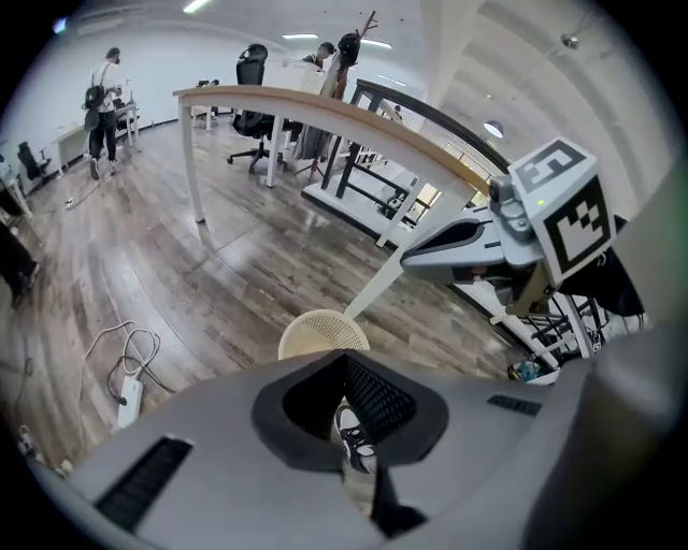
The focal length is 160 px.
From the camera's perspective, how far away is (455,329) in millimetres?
1009

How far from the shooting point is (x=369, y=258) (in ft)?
3.811

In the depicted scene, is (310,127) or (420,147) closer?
(420,147)

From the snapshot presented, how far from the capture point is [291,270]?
2.874 feet

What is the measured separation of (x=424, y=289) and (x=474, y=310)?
641 millimetres

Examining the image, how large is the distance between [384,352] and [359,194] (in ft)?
4.618

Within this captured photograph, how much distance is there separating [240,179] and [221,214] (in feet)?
1.849

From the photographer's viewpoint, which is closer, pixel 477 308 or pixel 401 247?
pixel 401 247

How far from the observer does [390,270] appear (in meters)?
0.521

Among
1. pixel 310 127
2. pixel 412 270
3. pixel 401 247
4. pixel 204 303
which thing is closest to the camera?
pixel 412 270

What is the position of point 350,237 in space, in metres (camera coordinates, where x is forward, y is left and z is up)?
(1.229, -0.066, 0.261)

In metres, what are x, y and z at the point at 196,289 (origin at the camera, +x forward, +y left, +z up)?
(0.612, 0.695, -0.085)

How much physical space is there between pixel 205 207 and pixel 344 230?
106.1 centimetres

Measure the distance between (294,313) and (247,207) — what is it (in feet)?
2.858

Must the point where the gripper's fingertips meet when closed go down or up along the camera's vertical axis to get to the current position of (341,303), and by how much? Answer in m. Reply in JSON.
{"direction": "down", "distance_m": 0.119}

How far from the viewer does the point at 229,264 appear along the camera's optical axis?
0.754 meters

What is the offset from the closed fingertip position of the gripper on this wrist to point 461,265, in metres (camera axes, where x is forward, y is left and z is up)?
(0.010, -0.093, 0.058)

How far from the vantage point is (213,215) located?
896 millimetres

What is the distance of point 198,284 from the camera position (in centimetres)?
63.0

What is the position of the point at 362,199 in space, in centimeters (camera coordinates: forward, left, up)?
(149.3, -19.9, 70.8)

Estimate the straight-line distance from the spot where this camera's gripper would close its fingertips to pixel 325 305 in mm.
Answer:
726

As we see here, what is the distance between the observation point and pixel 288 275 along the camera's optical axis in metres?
0.849

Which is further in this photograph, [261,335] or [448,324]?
[448,324]

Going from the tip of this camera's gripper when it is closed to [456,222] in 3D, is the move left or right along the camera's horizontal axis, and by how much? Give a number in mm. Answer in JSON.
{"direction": "right", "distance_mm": 119}

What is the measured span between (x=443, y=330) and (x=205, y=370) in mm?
1323

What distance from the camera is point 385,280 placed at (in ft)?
1.806

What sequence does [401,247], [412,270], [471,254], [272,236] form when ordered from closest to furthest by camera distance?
[471,254]
[412,270]
[401,247]
[272,236]
